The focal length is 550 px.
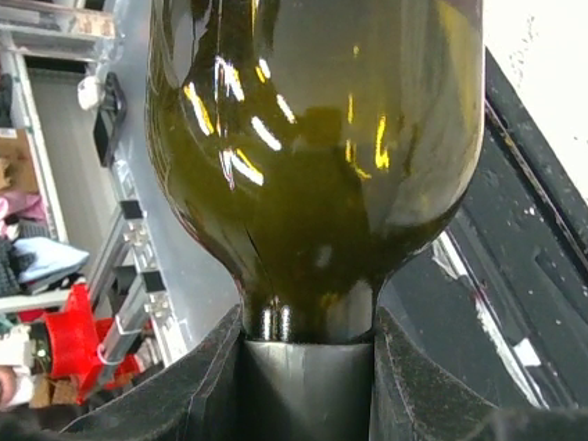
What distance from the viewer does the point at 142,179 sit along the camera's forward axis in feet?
2.585

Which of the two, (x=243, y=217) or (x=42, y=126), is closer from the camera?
(x=243, y=217)

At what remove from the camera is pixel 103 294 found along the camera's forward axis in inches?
37.72

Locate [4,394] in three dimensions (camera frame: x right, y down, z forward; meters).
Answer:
(-0.448, 0.271, 0.865)

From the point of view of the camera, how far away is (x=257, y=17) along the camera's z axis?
3.63 inches

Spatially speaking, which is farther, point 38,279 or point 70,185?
point 70,185

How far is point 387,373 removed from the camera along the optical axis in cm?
9.2

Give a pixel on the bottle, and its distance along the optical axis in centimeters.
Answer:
(322, 115), 9.2 centimeters

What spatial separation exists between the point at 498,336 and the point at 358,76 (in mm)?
267

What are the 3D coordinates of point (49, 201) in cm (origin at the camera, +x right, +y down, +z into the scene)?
(-91.6, -6.8, 211.8)

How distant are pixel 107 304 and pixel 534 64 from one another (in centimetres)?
84.9

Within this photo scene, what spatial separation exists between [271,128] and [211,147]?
0.012m

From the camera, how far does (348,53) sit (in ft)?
0.302

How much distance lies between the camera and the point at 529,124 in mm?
295

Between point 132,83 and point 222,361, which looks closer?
point 222,361

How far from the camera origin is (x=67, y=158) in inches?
91.97

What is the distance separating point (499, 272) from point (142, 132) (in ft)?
1.919

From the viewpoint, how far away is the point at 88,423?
2.90 inches
